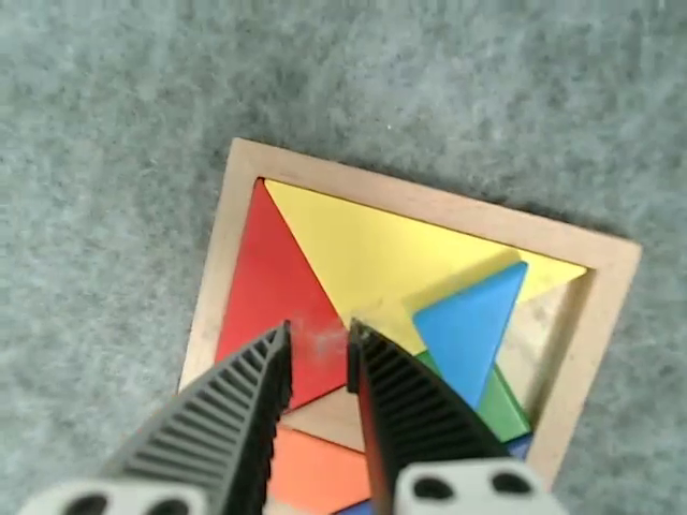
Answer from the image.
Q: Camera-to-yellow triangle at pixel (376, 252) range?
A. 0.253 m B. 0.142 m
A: B
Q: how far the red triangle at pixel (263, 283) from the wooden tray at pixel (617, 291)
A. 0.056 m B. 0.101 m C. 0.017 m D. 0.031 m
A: B
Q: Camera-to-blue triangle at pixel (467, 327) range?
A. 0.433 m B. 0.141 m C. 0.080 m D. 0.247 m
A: B
